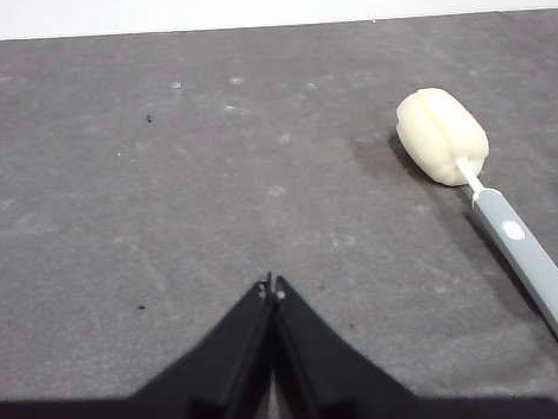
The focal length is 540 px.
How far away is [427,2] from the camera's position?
775mm

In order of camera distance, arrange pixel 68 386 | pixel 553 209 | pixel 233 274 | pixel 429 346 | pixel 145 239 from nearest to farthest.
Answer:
1. pixel 68 386
2. pixel 429 346
3. pixel 233 274
4. pixel 145 239
5. pixel 553 209

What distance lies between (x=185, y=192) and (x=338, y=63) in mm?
311

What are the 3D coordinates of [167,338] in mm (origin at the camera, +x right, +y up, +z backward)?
(-57, -66, -278)

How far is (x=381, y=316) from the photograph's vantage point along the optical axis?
292mm

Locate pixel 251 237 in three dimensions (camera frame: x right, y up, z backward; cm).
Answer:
(-1.8, -1.8, -34.9)

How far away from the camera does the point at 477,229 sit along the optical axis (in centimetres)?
35.9

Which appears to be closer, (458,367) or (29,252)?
(458,367)

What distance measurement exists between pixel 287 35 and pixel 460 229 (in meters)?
0.44

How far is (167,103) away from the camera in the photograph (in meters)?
0.53

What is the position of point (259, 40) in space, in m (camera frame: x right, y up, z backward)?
(-0.025, 0.219, -0.690)

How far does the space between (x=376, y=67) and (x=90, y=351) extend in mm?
464

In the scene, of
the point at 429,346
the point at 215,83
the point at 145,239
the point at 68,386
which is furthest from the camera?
the point at 215,83

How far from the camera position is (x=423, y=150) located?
394 mm

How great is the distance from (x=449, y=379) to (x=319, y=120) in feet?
0.96

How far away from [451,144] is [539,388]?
180 mm

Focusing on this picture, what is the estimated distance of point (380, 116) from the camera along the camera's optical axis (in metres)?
0.51

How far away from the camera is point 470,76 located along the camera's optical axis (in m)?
0.59

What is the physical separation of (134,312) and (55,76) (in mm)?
387

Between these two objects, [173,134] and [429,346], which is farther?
[173,134]

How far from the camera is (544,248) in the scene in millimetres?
342

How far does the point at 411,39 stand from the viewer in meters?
0.69

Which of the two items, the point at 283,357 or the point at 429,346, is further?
the point at 429,346
